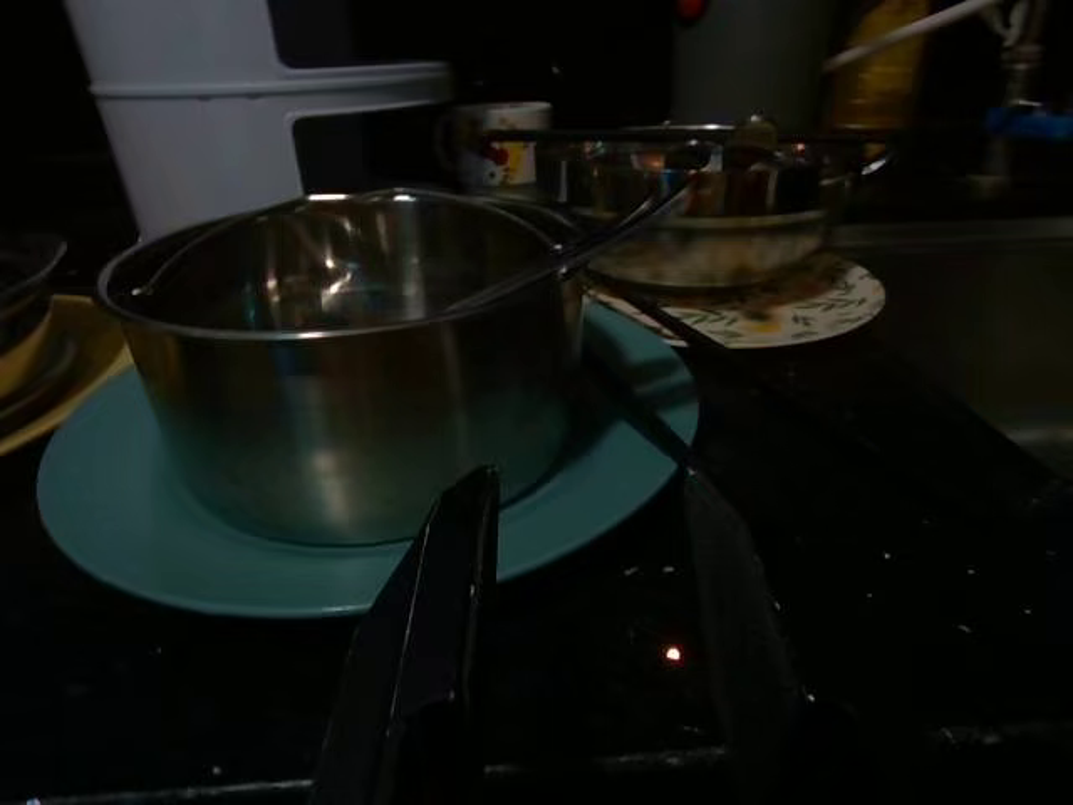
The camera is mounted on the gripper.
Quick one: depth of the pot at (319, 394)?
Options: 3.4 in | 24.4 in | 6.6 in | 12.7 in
6.6 in
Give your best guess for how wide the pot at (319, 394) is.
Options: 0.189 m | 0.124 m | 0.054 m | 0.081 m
0.124 m
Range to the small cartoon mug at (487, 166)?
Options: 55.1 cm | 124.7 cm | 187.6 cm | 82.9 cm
55.1 cm
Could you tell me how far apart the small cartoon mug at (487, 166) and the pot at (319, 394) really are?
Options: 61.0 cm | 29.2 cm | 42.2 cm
42.2 cm
